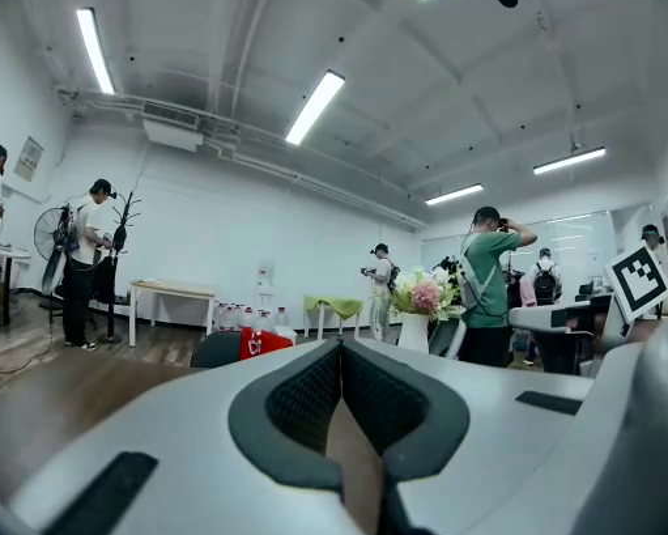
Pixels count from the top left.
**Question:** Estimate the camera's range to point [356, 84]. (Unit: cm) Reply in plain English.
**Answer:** Point [356, 84] appears at a camera distance of 205.2 centimetres.

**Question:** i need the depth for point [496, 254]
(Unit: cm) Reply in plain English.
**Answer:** The z-distance from the camera to point [496, 254] is 104.2 centimetres.

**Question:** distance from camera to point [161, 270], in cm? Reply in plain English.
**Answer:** Seen from the camera, point [161, 270] lies at a depth of 236.7 centimetres.

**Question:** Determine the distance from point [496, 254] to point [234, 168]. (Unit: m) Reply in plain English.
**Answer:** distance from point [496, 254] to point [234, 168] is roughly 3.721 metres

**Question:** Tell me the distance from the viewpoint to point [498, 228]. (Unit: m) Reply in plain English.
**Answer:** Seen from the camera, point [498, 228] lies at a depth of 1.190 metres.

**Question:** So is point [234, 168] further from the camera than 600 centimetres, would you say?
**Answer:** no

